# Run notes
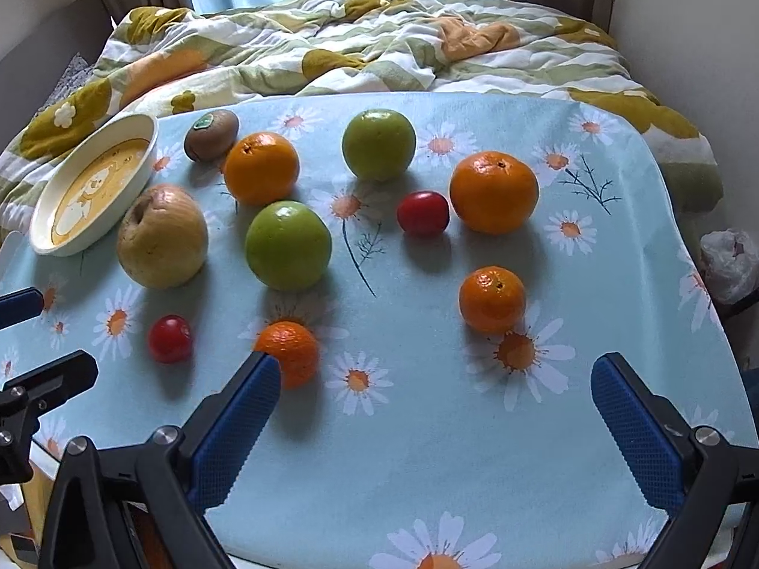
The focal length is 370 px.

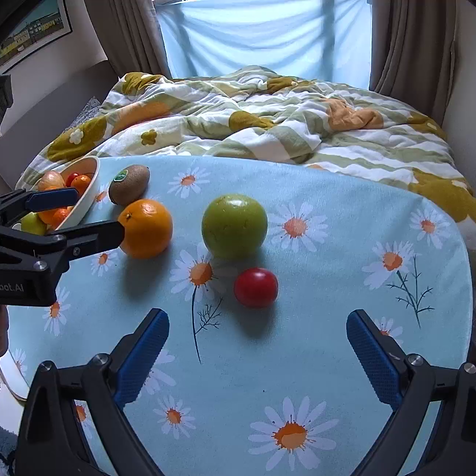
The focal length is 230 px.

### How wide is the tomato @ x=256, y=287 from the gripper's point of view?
Approximately 1.3 inches.

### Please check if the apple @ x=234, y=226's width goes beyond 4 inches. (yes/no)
No.

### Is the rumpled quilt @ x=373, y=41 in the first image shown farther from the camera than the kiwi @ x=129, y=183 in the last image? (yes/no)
Yes.

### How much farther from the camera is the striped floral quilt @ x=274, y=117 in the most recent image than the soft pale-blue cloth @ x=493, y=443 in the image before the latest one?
20.3 inches.

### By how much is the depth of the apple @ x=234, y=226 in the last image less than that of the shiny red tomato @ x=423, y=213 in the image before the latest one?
2.6 inches.

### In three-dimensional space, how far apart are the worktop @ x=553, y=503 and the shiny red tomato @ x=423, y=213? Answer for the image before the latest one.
Approximately 7.3 inches.

